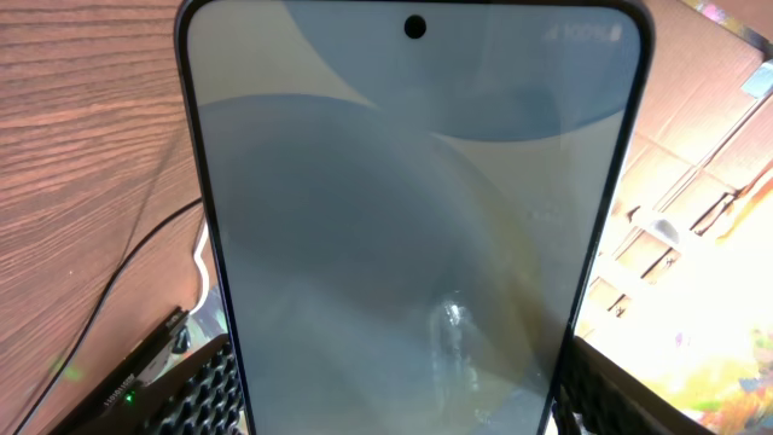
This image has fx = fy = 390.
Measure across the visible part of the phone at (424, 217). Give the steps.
Actual span ≈ 7.6 cm
Edge pixels: (208, 217), (604, 217)
Apparent span = 604 − 208 = 396 px
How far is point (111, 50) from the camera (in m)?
0.230
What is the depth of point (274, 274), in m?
0.081
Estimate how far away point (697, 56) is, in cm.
71.2
